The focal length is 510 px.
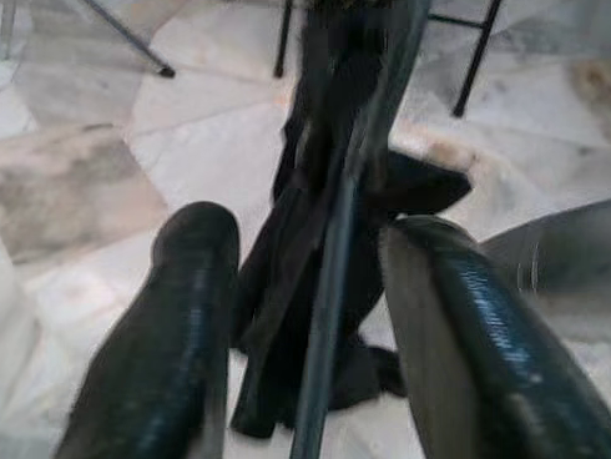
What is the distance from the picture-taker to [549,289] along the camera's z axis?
360 mm

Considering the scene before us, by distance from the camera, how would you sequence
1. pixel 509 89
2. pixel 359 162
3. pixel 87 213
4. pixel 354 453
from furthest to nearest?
pixel 509 89
pixel 87 213
pixel 354 453
pixel 359 162

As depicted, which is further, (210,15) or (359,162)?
(210,15)

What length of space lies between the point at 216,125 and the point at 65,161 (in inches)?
13.45

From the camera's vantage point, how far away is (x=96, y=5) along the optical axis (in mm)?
1022

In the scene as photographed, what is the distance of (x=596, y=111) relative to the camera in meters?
1.146

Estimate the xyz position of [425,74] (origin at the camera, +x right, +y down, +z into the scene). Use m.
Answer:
(0.282, -0.365, 1.188)

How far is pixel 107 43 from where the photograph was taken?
1225 millimetres

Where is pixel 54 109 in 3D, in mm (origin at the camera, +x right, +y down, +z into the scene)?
(-589, -282, 1132)

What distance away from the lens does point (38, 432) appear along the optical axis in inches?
33.15

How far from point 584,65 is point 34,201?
1283 millimetres

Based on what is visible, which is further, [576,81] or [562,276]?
[576,81]

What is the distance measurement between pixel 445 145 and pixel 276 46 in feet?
1.577

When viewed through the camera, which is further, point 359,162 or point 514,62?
point 514,62

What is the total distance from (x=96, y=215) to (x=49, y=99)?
1.162 feet

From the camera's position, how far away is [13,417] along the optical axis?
0.849 meters

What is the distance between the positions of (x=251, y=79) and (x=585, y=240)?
0.968 meters

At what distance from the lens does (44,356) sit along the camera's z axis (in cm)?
89.3

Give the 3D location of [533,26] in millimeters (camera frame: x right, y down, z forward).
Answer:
(563, -503, 1261)

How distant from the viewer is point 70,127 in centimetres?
111.0

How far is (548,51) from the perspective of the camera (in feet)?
4.015

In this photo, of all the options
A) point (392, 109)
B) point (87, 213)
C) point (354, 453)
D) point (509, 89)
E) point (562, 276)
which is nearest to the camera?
point (392, 109)

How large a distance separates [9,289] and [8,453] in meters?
0.293
